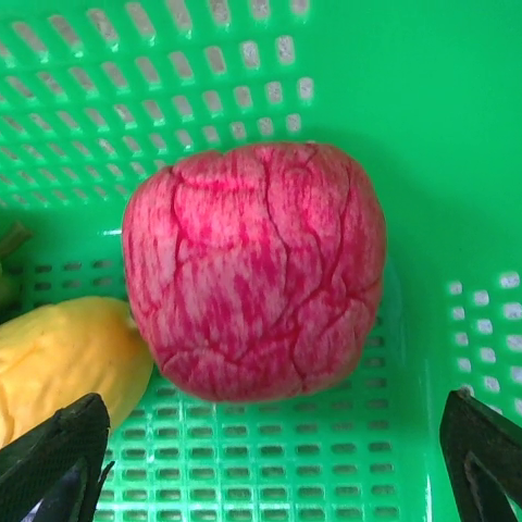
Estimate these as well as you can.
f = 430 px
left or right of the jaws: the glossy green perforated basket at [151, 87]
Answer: left
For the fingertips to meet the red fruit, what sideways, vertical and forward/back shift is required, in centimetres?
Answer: 0.4 left / 3.7 up / 1.1 forward
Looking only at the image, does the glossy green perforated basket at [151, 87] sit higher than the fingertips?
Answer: yes
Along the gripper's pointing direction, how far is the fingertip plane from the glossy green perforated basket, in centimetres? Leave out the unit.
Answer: 3.4
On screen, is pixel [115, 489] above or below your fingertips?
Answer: below
